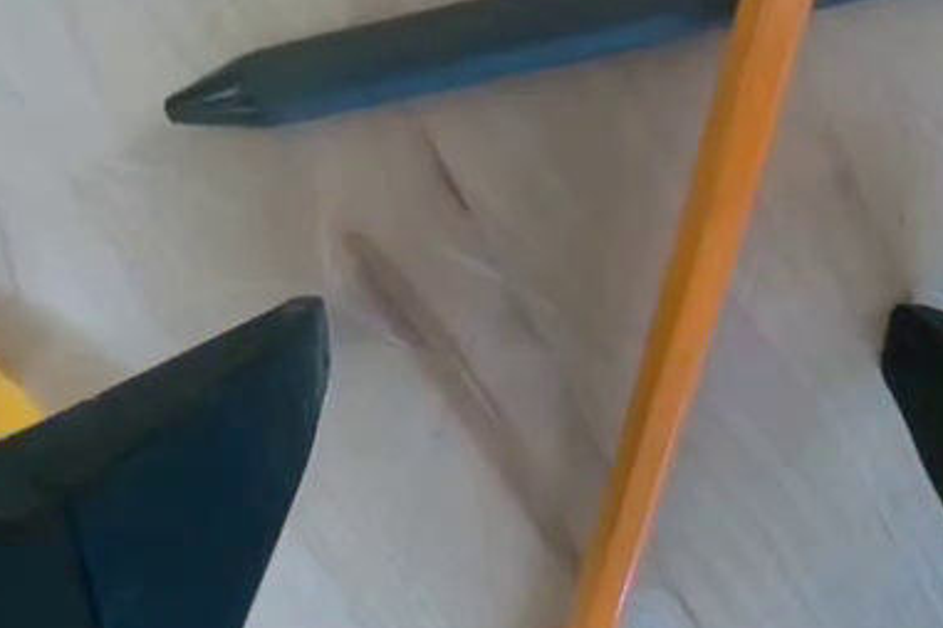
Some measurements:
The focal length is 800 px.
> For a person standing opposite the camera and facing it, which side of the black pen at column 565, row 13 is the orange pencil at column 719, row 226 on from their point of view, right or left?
left
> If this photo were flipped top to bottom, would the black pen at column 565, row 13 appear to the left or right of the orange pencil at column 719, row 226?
left
